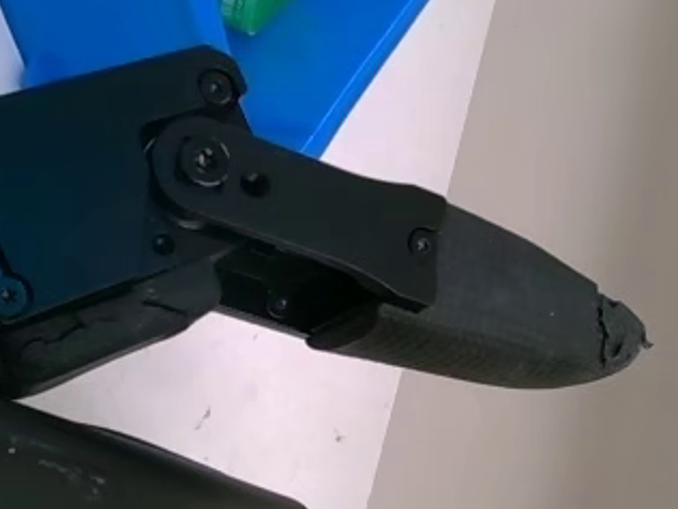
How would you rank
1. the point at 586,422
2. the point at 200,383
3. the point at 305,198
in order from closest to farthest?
the point at 305,198
the point at 200,383
the point at 586,422

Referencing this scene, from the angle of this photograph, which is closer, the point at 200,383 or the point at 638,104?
the point at 200,383

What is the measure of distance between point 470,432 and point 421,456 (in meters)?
0.035

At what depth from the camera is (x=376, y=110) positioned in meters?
0.446

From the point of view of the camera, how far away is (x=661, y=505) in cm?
46.0

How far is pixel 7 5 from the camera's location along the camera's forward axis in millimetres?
224

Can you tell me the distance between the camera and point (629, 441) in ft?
1.563

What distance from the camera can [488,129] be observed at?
56.9cm

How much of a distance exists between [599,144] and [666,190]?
4.9 cm

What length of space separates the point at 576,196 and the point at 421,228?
0.461m

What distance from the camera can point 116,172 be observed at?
0.075 metres

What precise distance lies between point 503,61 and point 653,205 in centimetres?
14.2

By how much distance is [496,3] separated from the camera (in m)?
0.593

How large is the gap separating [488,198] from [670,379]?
15.7cm

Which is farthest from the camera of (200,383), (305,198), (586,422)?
(586,422)

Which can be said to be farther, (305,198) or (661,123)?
(661,123)

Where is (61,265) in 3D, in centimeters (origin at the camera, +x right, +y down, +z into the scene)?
(-2.4, 0.1, 7.1)

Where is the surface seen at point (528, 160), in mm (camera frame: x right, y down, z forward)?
(119, -59, 551)

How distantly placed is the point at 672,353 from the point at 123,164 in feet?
1.498

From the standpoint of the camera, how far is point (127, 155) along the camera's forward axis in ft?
0.250

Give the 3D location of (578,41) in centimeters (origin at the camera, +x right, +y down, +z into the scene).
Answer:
(15.1, -13.5, 56.0)

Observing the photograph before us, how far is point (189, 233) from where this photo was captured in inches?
3.11

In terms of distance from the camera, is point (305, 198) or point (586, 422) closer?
point (305, 198)
